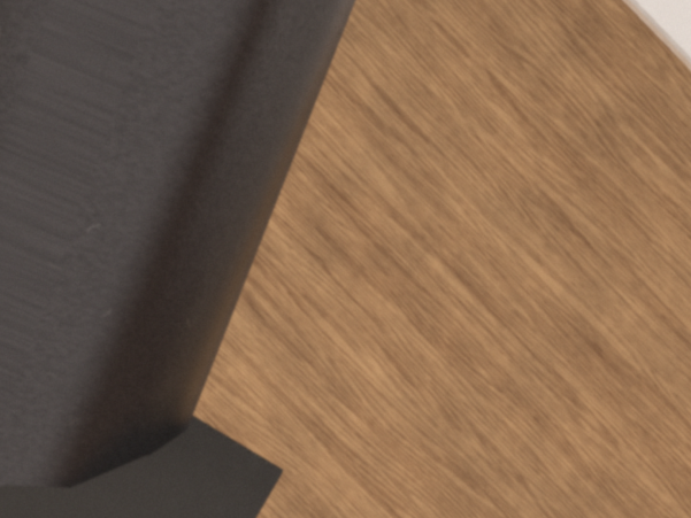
If I'm looking through this camera, how far away is point x=529, y=470? In cm, please.
146 cm
What depth would a depth sensor at the camera report for point x=452, y=24? In cm, please.
142 cm
At what distance from the camera does point x=246, y=317 appear? In cm, please.
147 cm
What distance is point x=460, y=129 from the camera at? In cm, please.
143 cm
For this image, determine the depth of point x=276, y=194. In cm, please.
32 cm
